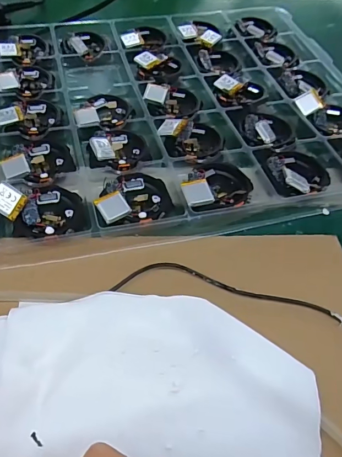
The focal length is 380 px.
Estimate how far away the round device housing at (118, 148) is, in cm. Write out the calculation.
Edges: (89, 153), (148, 153)
Actual span ≈ 5.2 cm
Apparent span = 148 - 89 = 59 px
Distance = focal length · actual span / apparent span = 380 · 5.2 / 59 = 33.5 cm
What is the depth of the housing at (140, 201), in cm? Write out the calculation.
Edges: (98, 215), (174, 205)
Actual span ≈ 6.0 cm
Apparent span = √((174 - 98)² + (215 - 205)²) = 77 px
Distance = focal length · actual span / apparent span = 380 · 6.0 / 77 = 29.6 cm
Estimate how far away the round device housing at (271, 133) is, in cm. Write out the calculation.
Edges: (241, 128), (294, 135)
Actual span ≈ 4.9 cm
Apparent span = √((294 - 241)² + (135 - 128)²) = 53 px
Distance = focal length · actual span / apparent span = 380 · 4.9 / 53 = 35.1 cm
